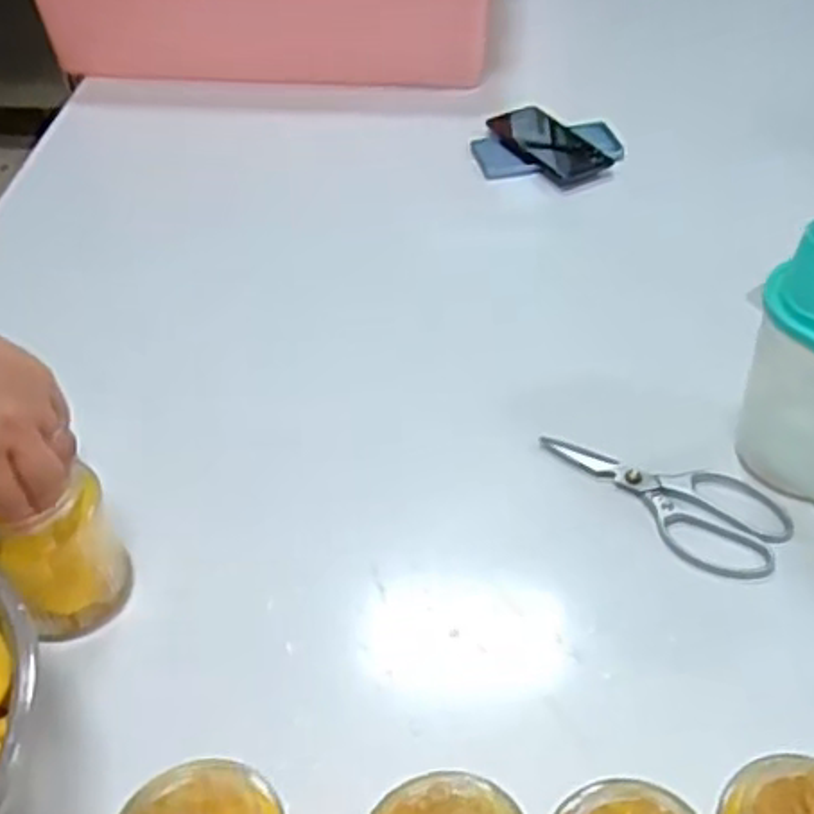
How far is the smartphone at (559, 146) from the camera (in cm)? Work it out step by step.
Edge pixels: (502, 113), (594, 177)
True size across the line of sight ≈ 13.0 cm
Size in pixels = √((594 − 502)² + (177 − 113)²) = 112 px
Focal length ≈ 1000 px
Depth = focal length × true size ÷ size in pixels = 1000 × 13.0 ÷ 112 = 116.1 cm
